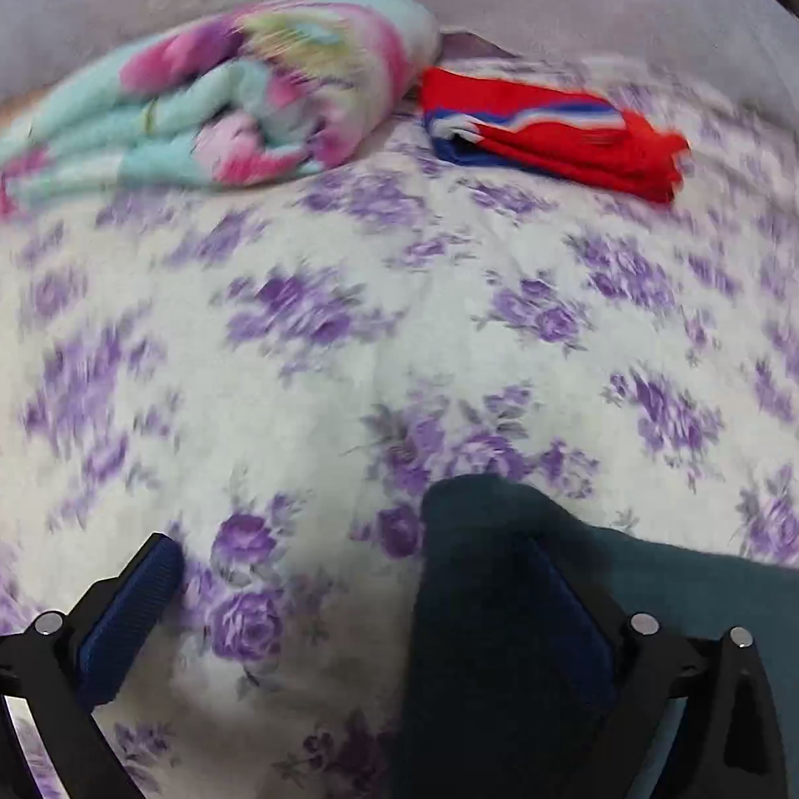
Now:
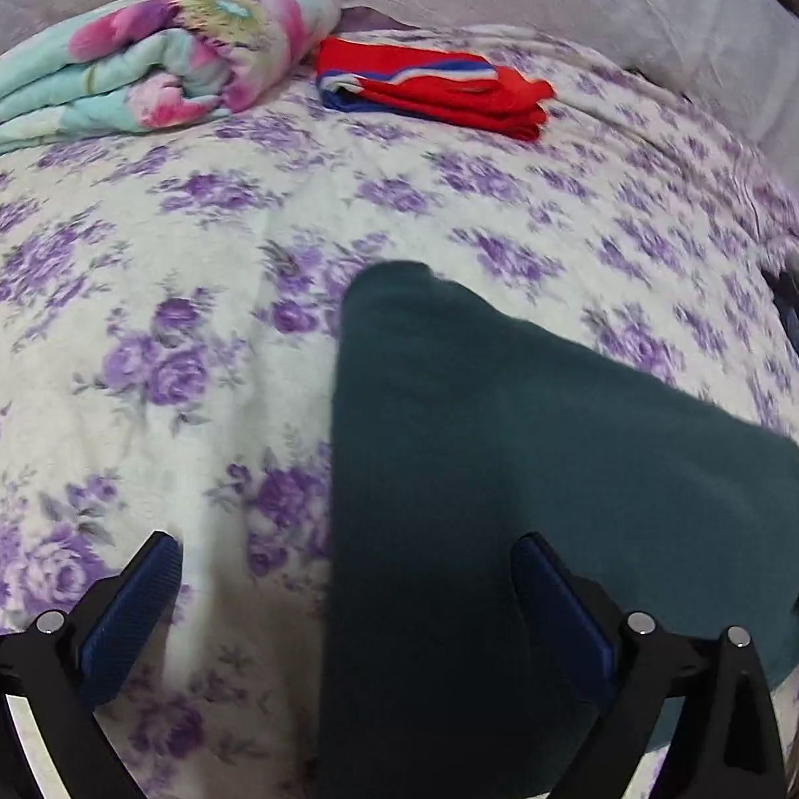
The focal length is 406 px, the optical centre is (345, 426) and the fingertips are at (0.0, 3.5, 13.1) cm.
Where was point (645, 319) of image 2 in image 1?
[792, 486]
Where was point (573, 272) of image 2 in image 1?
[732, 429]
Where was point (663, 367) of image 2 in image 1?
[797, 556]
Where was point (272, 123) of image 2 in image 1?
[376, 187]
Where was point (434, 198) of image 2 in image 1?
[584, 314]
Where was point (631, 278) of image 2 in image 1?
[782, 422]
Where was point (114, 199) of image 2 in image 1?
[171, 299]
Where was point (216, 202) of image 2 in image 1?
[303, 332]
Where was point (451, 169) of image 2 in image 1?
[598, 263]
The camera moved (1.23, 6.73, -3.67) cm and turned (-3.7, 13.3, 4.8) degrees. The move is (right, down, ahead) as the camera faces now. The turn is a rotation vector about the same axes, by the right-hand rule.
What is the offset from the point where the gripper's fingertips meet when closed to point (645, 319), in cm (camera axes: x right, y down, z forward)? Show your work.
In image 1: (792, 486)
Lens distortion: too large to triangulate
Estimated depth ≈ 18.7 cm
Right of the camera ≈ 17.9 cm
Down from the camera ≈ -6.4 cm
From the fingertips = (right, down, depth) − fingertips = (17.9, -6.4, 18.7) − (0.0, 3.5, 13.1) = (17.9, -9.9, 5.6) cm
Between the fingers? no
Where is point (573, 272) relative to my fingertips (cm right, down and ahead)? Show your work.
In image 1: (732, 429)
Lens distortion: too large to triangulate
Estimated depth ≈ 19.5 cm
Right of the camera ≈ 13.1 cm
Down from the camera ≈ -8.9 cm
From the fingertips = (right, down, depth) − fingertips = (13.1, -8.9, 19.5) − (0.0, 3.5, 13.1) = (13.1, -12.4, 6.4) cm
Between the fingers? no
